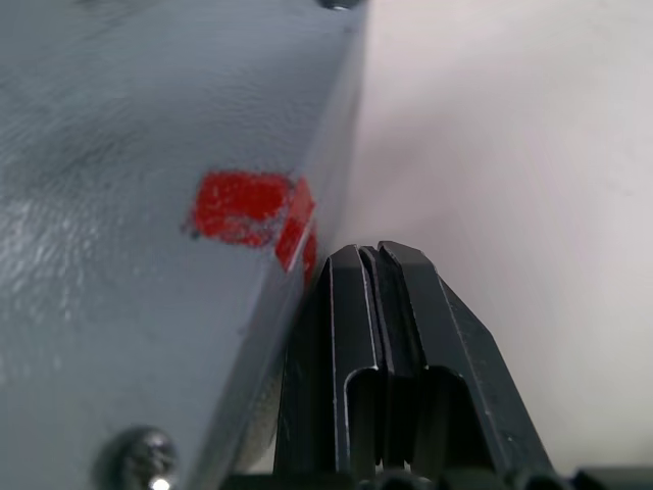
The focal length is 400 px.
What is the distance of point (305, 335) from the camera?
0.063 meters

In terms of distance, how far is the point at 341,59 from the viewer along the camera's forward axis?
0.212ft

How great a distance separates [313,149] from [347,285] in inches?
0.91

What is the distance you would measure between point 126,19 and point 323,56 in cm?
3.4

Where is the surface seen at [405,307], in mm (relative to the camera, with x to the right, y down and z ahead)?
(13, 11, 65)

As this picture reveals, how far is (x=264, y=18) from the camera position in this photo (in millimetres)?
67

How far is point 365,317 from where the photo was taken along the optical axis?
0.205 ft

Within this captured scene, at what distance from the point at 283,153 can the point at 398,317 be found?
0.031m

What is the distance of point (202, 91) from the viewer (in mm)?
62

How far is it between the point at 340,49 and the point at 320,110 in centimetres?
1.2

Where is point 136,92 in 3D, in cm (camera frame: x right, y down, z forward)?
(-2.9, -2.3, 6.1)

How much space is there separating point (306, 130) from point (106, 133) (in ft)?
0.097

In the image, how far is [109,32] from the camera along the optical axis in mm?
65

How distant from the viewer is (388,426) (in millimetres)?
61

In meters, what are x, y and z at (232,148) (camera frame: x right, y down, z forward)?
(-0.014, -0.014, 0.059)

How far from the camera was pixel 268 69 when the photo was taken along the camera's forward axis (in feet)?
0.209

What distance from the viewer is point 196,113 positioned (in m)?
0.061
